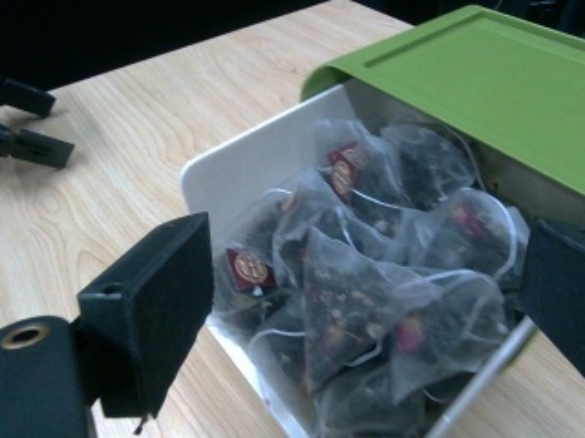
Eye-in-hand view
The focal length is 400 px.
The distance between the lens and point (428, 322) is 5.3 in.
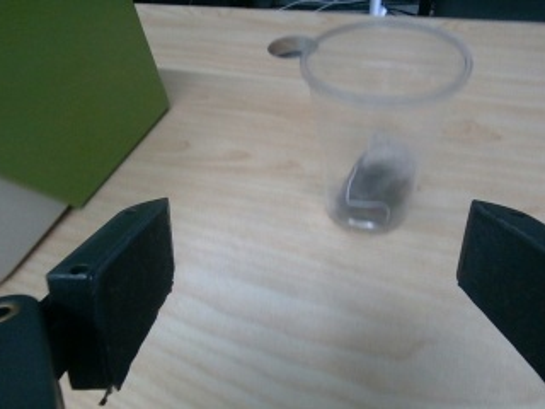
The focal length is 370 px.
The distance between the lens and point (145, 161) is 10.8 in.
